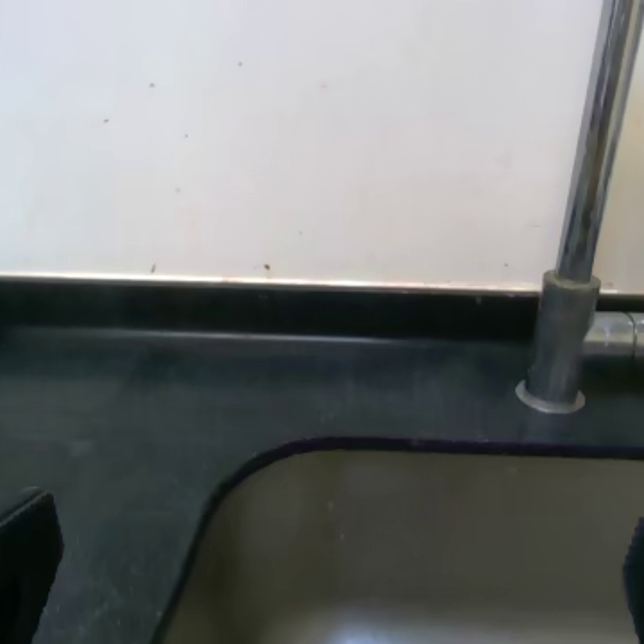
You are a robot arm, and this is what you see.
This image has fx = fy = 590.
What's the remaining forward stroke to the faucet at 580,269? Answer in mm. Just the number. 283
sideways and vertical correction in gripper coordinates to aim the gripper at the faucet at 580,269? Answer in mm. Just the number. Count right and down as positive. [148, 69]
